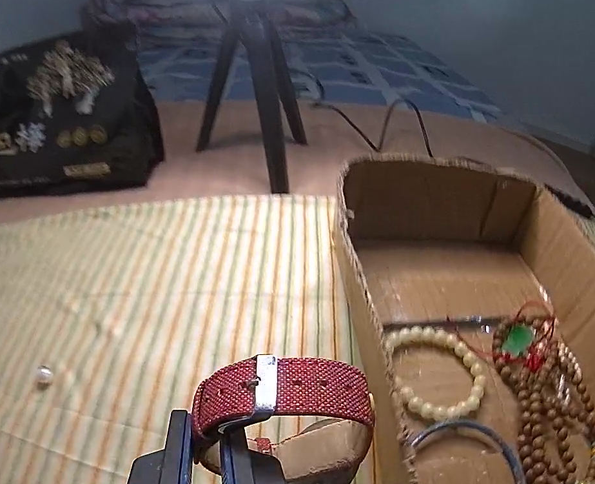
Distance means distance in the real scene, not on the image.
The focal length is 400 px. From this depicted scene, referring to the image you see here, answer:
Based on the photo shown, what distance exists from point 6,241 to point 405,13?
61.77 inches

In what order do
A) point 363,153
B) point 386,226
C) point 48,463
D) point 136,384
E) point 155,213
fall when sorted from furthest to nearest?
point 363,153, point 155,213, point 386,226, point 136,384, point 48,463

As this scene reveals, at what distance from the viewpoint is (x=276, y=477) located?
0.08m

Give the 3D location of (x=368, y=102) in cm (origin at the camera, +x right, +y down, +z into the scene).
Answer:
(11.7, -21.7, 58.9)

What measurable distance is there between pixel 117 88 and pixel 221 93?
102 millimetres

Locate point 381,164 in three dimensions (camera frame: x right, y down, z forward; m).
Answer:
(0.055, -0.051, 0.252)

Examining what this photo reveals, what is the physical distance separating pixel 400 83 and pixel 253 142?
17.56 inches

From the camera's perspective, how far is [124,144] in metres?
0.32

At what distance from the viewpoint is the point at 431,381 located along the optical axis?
0.638ft

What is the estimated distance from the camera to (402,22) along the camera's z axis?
1.37 m

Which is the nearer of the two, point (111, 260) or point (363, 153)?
point (111, 260)

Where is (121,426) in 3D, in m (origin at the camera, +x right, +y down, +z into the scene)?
(-0.083, 0.088, 0.162)

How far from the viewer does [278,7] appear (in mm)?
950

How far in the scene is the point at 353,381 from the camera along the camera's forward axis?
0.330 ft

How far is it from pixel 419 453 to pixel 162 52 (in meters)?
1.00

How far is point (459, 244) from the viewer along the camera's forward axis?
286mm

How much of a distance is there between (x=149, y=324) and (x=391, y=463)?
155 mm

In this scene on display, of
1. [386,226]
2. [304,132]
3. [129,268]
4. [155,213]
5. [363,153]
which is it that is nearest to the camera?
[129,268]

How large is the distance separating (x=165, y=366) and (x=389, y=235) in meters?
0.17

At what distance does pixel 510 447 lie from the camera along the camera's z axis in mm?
164

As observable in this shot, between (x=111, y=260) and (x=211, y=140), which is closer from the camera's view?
(x=111, y=260)

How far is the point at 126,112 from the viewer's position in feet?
1.01

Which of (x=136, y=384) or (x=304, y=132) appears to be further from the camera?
(x=304, y=132)
